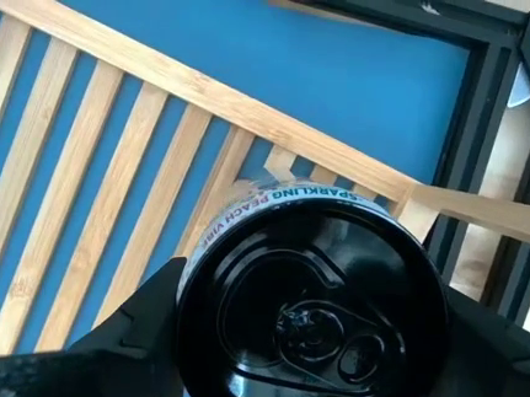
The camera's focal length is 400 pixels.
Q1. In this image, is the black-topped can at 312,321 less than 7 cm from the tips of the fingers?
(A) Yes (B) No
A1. A

